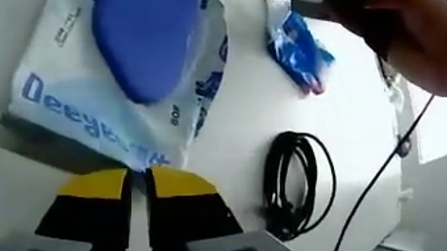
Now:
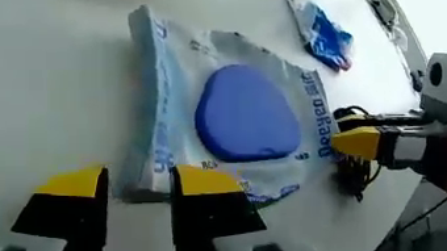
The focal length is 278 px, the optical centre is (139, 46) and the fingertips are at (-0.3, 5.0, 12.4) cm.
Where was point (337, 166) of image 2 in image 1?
[262, 196]
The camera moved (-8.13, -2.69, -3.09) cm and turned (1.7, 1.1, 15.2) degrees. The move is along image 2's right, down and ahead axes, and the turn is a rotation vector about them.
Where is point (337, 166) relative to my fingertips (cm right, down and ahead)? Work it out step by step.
Match in image 1: (262, 196)
Lens distortion: too large to triangulate
Depth ≈ 21.9 cm
Right of the camera ≈ 20.9 cm
Down from the camera ≈ 12.7 cm
Offset = (right, down, depth) − fingertips = (20.9, 12.7, 21.9) − (-0.3, 5.0, 12.4) = (21.2, 7.7, 9.5) cm
Between the fingers? no
